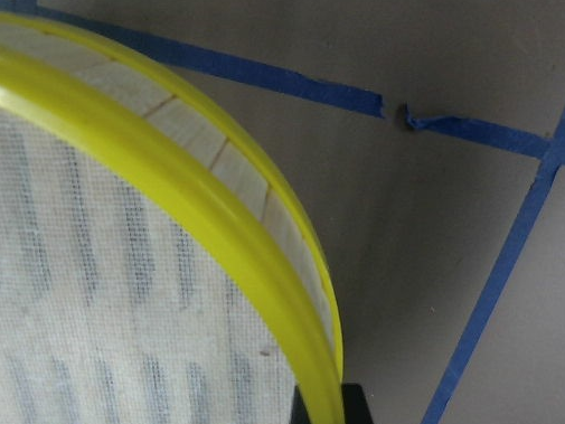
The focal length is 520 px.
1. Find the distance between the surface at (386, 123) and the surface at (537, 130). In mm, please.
About 68 mm
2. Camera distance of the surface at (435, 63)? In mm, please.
About 221 mm
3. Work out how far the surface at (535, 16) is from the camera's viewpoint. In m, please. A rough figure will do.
About 0.21 m
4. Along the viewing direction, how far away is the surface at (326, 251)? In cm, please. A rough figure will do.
About 25 cm
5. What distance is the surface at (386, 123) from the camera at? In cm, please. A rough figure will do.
About 23 cm
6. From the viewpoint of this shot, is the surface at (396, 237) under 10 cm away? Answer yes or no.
No
